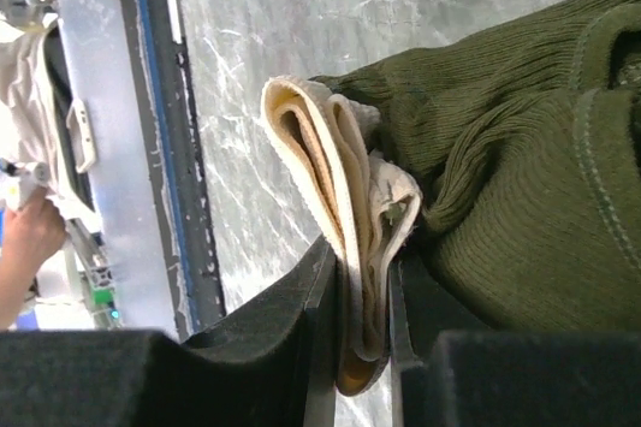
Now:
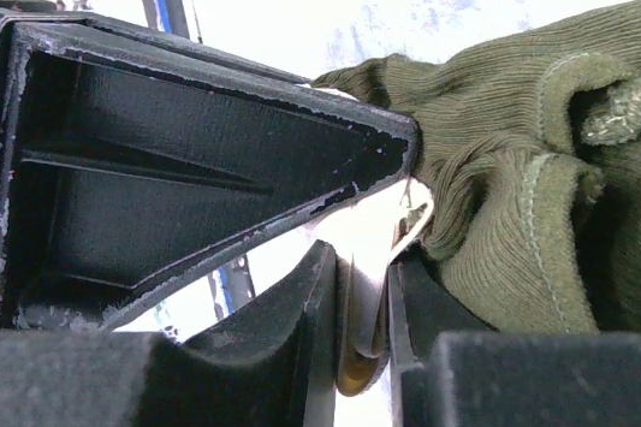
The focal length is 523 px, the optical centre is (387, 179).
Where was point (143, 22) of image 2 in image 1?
[120, 22]
